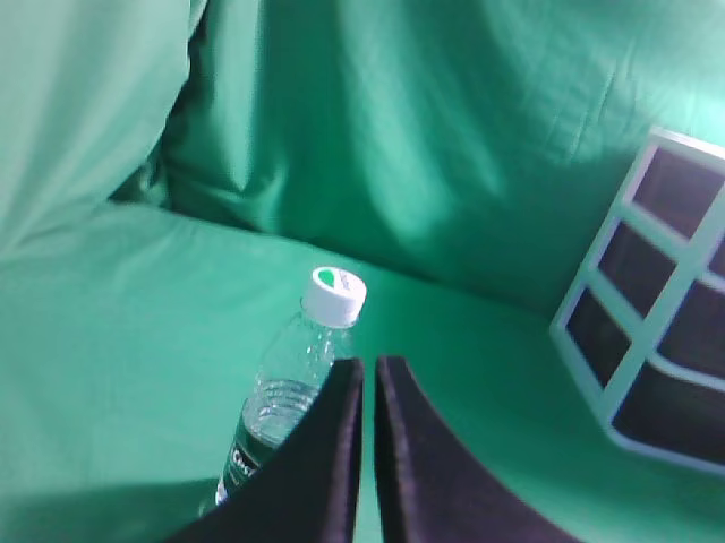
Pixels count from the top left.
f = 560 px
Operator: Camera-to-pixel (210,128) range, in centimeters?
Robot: That's 67.7 centimetres.
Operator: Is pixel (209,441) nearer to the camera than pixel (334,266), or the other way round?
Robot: Looks like pixel (209,441).
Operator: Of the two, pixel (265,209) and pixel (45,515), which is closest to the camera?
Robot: Pixel (45,515) sits closer.
